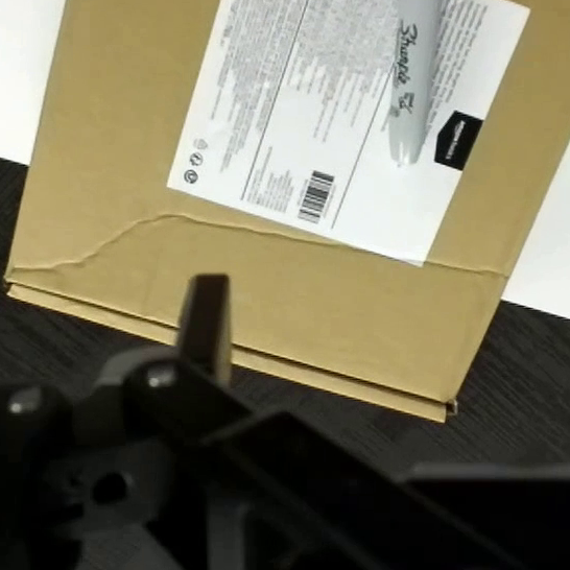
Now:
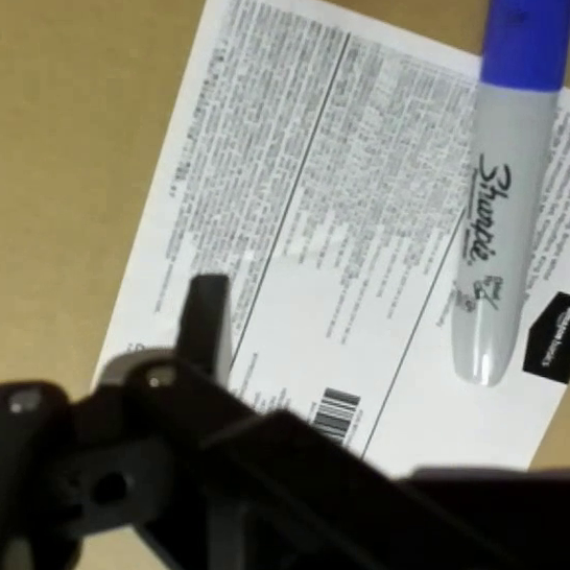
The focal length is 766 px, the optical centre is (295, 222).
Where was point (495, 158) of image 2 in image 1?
[408, 20]
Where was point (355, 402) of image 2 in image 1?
[331, 179]
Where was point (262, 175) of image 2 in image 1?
[274, 34]
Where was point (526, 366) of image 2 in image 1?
[436, 159]
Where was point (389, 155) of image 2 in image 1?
[350, 22]
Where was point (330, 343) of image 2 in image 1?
[316, 142]
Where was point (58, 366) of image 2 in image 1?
[153, 152]
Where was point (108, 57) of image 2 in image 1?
out of view
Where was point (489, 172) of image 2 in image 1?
[405, 30]
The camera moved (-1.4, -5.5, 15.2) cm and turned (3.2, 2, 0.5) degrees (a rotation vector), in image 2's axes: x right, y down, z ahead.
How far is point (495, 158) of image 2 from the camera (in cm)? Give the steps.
Same point in image 1: (408, 20)
Lens distortion: small
With the camera's turn undone = (408, 20) rotated by (-3.2, -2, -0.5) degrees = (378, 65)
Parallax in x = 378 - 495 = -117 px
Pixels from centre = 378 - 295 = 83 px
Depth = (focal length * move right - pixels from centre * move ahead) / parallax = (766 * (-1.4) - 83 * 15.2) / (-117) = (-1072.4 - 1261.6) / (-117) = -2334 / (-117) = 19.9 cm
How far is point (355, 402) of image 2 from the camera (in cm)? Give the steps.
Same point in image 1: (331, 179)
Lens distortion: small
With the camera's turn undone = (331, 179) rotated by (-3.2, -2, -0.5) degrees = (304, 222)
Parallax in y = 222 - 402 = -180 px
Pixels from centre = 222 - 222 = 0 px
Depth = (focal length * move down - pixels from centre * move ahead) / parallax = (766 * (-5.5) - 0 * 15.2) / (-180) = (-4213 - 0) / (-180) = -4213 / (-180) = 23.4 cm
